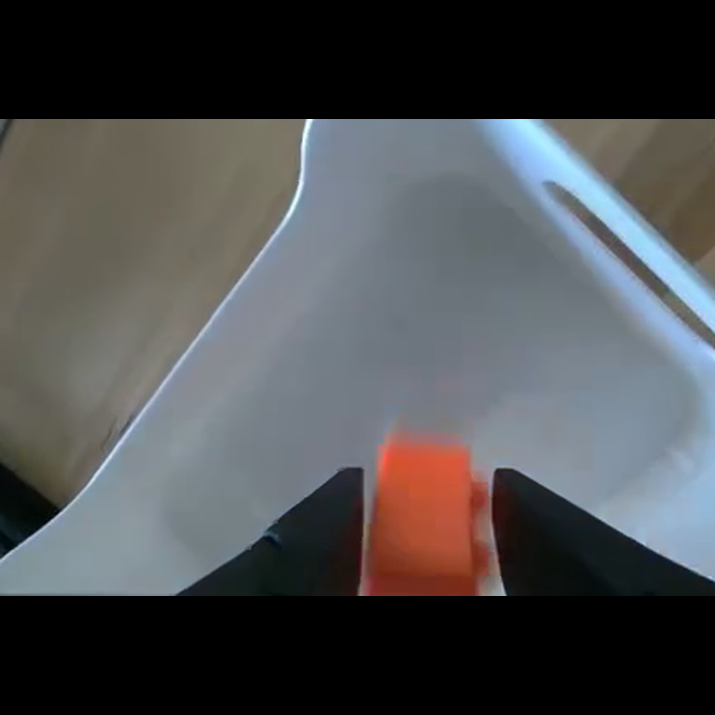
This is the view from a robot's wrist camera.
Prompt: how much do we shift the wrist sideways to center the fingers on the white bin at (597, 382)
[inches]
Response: right by 2.3 inches

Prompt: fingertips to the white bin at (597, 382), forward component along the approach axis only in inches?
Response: 2.8 inches

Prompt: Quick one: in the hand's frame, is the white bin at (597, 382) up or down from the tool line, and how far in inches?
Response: up by 0.1 inches

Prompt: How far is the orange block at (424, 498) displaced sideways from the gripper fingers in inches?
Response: left by 0.1 inches

